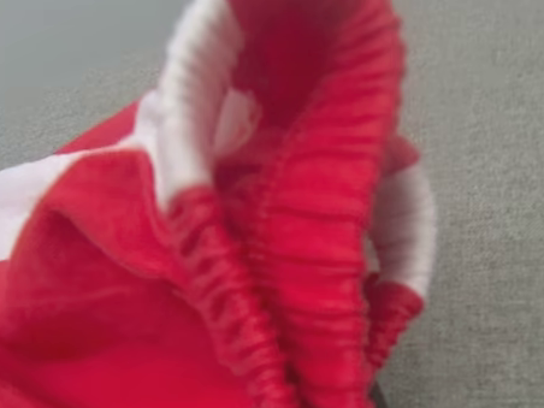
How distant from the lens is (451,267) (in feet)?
0.484

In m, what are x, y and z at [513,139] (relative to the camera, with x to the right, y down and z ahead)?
(0.068, -0.018, 0.172)

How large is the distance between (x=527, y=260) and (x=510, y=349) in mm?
25

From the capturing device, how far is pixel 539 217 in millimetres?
149

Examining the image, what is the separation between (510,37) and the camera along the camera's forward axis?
20.7cm

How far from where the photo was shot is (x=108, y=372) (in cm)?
14.7

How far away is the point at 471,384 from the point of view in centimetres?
12.3

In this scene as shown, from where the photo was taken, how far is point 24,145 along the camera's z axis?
323 millimetres

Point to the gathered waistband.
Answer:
(295,361)

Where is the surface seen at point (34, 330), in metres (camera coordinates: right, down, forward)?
(-0.059, 0.031, 0.147)

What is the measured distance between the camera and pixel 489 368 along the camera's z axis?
12.5 cm

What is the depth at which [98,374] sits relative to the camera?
0.149m
